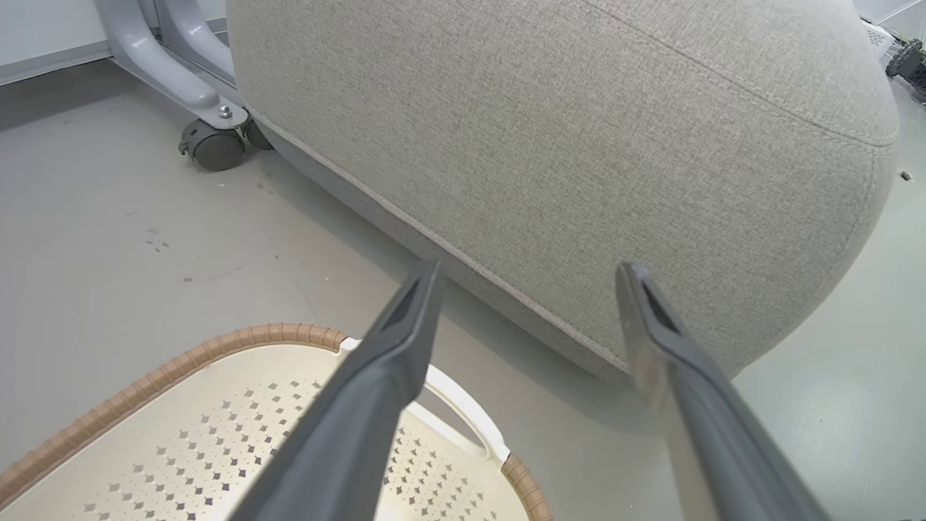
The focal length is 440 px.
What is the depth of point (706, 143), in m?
0.245
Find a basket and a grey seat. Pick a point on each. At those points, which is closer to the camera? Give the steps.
Basket: at (109, 508), depth ≈ 21.1 cm
Grey seat: at (576, 109), depth ≈ 26.1 cm
Comparison: 21.1 < 26.1
Closer: basket
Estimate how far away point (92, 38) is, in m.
0.475
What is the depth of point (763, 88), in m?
0.240
